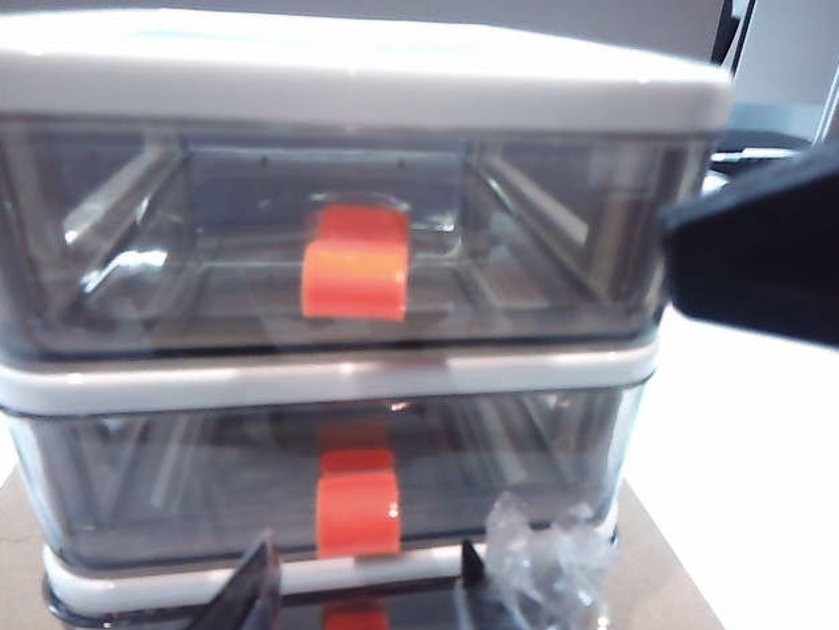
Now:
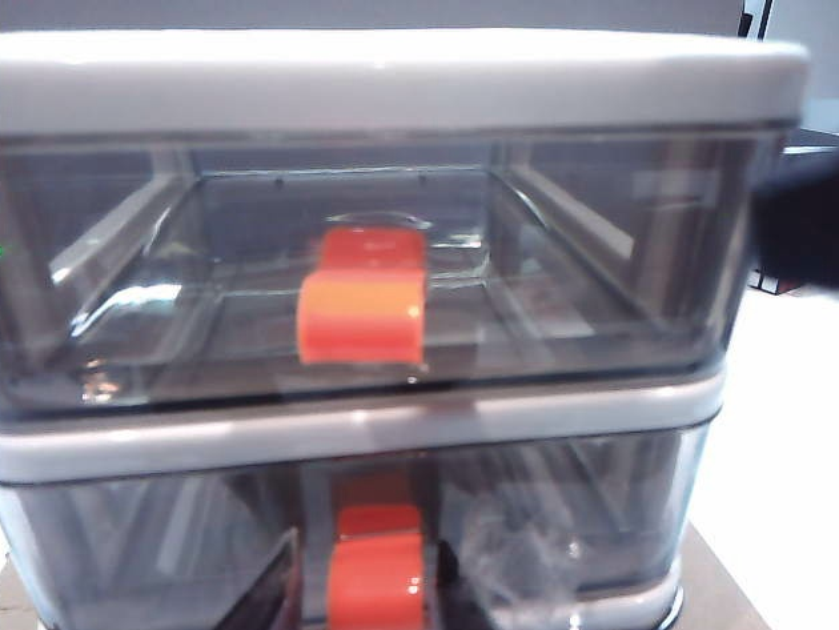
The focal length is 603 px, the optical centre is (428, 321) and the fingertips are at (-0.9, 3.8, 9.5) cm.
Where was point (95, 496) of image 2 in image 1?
[99, 431]
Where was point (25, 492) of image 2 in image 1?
[38, 423]
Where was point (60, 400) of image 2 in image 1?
[71, 344]
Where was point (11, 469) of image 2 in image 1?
[25, 399]
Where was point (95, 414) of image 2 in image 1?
[103, 358]
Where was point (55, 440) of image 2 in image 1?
[64, 374]
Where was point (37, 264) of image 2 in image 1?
[45, 225]
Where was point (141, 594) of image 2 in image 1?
[139, 526]
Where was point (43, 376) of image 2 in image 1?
[53, 319]
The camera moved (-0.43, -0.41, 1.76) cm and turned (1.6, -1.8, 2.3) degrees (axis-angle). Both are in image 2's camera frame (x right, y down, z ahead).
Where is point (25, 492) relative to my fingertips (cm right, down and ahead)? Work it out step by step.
In image 1: (38, 423)
Lens distortion: small
Without the rotation = (38, 423) rotated by (-1.6, 1.8, -2.3) degrees = (67, 453)
Shift in x = 67 - 25 = 42 px
Pixels from centre = 67 - 428 = -361 px
Depth = (focal length · move right - pixels from centre · move ahead) / shift = (603 · (-0.43) - (-361) · 1.76) / 42 = (-259.29 - (-635.36)) / 42 = 376.07 / 42 = 9.0 cm
Right of the camera = (x - centre x) · depth / focal length = (25 - 428) · 9.0 / 603 = -6.0 cm
Down from the camera = (y - centre y) · depth / focal length = (492 - 321) · 9.0 / 603 = 2.6 cm
From the fingertips = (right, down, depth) - fingertips = (-6.0, 2.6, 9.0) - (-0.9, 3.8, 9.5) = (-5.1, -1.2, -0.5) cm
Between the fingers? no
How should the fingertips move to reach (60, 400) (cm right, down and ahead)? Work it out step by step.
In image 1: (71, 344)
Lens distortion: small
Without the rotation = (71, 344) rotated by (-1.6, 1.8, -2.3) degrees = (97, 374)
Shift in x = 97 - 60 = 37 px
Pixels from centre = 97 - 428 = -331 px
Depth = (focal length · move right - pixels from centre · move ahead) / shift = (603 · (-0.43) - (-331) · 1.76) / 37 = (-259.29 - (-582.56)) / 37 = 323.27 / 37 = 8.7 cm
Right of the camera = (x - centre x) · depth / focal length = (60 - 428) · 8.7 / 603 = -5.3 cm
Down from the camera = (y - centre y) · depth / focal length = (400 - 321) · 8.7 / 603 = 1.1 cm
From the fingertips = (right, down, depth) - fingertips = (-5.3, 1.1, 8.7) - (-0.9, 3.8, 9.5) = (-4.4, -2.7, -0.8) cm
Between the fingers? no
